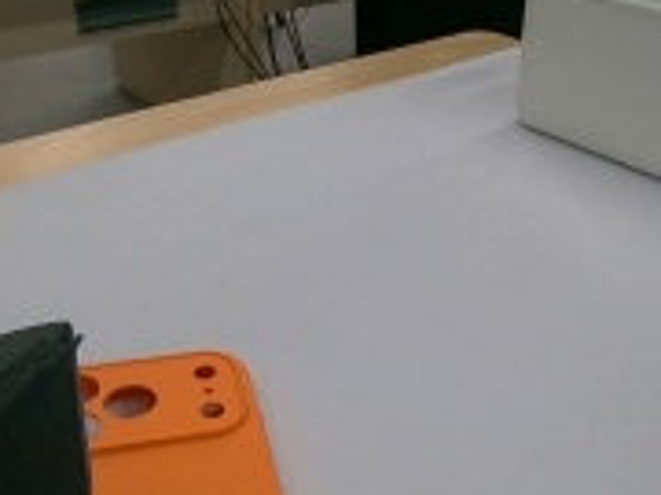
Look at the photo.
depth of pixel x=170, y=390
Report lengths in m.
0.266 meters.
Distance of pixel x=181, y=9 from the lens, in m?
About 1.602 meters.
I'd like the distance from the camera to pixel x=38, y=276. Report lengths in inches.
13.6 inches from the camera.
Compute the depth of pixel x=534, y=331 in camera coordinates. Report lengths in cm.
The camera is 32.3 centimeters from pixel x=534, y=331.
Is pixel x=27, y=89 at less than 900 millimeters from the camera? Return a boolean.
false
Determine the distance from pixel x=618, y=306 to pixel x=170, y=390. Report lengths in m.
Somewhere around 0.196 meters.
